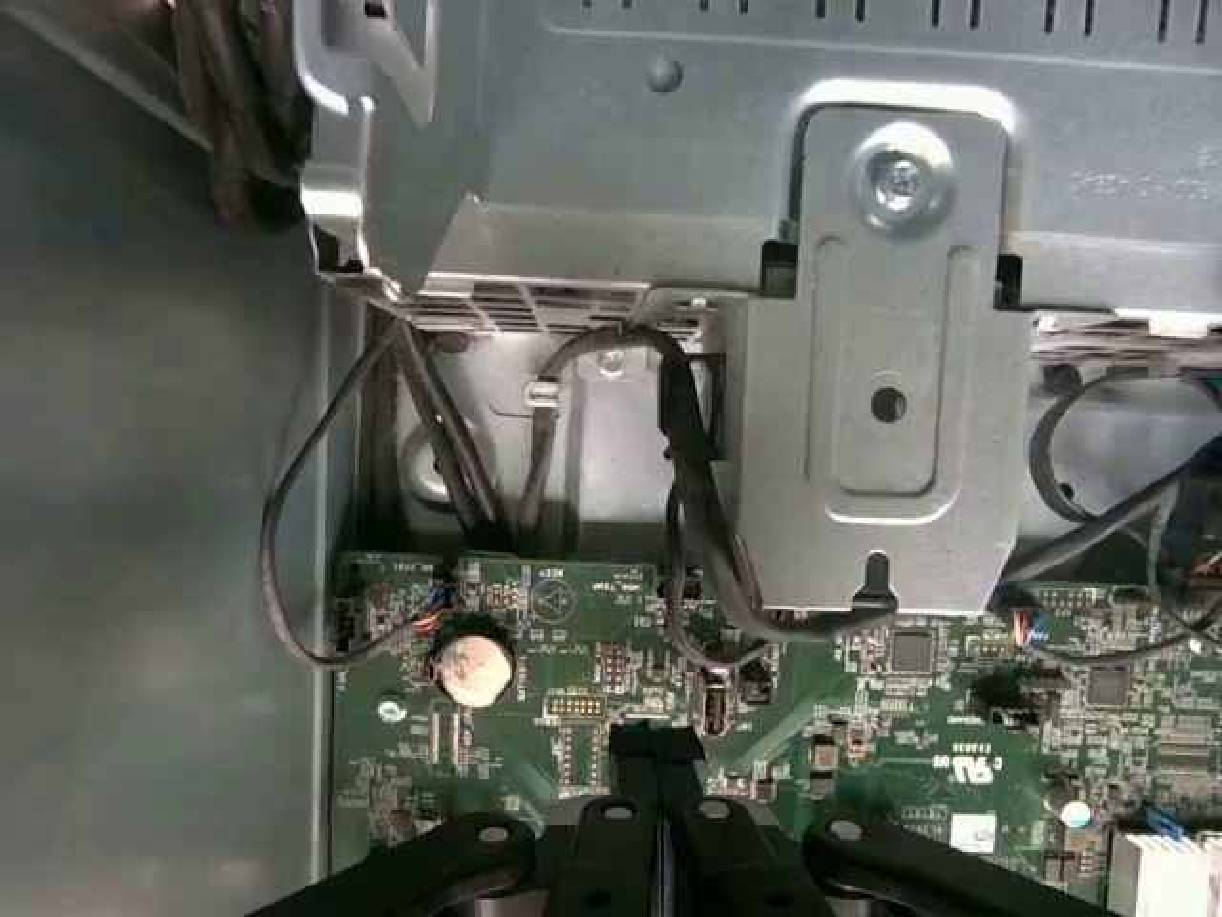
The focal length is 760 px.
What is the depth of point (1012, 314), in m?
0.13
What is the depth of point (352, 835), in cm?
21.6
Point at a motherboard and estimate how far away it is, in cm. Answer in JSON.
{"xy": [923, 725], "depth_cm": 21.7}
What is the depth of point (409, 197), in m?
0.08
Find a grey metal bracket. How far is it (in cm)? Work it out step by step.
Pixel: (881, 383)
Edges: (868, 591), (887, 110)
Size in pixels = √((887 − 868)² + (591 − 110)²) = 481 px
True size ≈ 8.1 cm
Depth = focal length × true size ÷ size in pixels = 760 × 8.1 ÷ 481 = 12.8 cm
